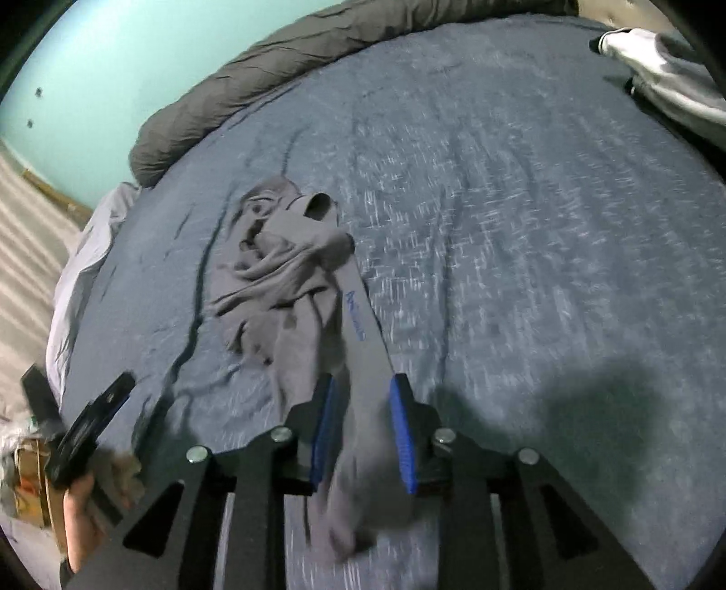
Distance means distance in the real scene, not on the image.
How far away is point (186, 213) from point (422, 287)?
1.654 ft

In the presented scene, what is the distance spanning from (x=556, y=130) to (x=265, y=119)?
23.78 inches

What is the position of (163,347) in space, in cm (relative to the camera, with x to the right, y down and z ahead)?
(-27.7, 4.9, 31.2)

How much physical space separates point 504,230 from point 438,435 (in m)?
0.158

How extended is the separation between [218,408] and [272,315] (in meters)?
0.105

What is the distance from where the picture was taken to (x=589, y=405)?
0.339ft

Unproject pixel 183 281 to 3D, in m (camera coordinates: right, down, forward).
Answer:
(-0.255, -0.044, 0.337)

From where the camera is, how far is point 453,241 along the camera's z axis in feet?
0.623

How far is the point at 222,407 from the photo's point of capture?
0.710 feet

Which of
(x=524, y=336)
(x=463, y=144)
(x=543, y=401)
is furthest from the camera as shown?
(x=463, y=144)

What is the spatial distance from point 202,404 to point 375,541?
0.673ft

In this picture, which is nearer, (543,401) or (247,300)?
(543,401)

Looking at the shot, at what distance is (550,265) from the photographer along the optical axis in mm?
149

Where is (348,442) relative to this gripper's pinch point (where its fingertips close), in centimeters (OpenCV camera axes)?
(-1.0, 4.1, 2.5)

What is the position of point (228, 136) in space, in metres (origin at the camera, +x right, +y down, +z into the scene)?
(-0.365, -0.477, 0.581)

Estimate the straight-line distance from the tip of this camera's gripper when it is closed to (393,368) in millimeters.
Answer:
43

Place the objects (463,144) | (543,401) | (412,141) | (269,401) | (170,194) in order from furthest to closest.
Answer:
(170,194), (412,141), (463,144), (269,401), (543,401)

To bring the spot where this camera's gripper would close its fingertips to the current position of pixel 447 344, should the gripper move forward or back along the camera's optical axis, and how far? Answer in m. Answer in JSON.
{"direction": "forward", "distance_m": 0.031}

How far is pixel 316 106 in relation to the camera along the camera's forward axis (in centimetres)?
42.1

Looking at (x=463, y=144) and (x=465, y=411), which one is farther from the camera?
(x=463, y=144)

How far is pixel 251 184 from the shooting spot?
364mm

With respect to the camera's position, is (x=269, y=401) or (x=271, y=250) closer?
(x=269, y=401)

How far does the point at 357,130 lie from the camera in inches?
12.16

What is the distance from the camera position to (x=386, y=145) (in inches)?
10.63

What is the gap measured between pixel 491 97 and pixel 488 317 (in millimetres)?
289

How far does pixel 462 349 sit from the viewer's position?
0.154 m

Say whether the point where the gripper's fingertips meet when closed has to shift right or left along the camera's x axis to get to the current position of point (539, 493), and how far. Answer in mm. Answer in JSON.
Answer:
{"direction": "right", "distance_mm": 44}
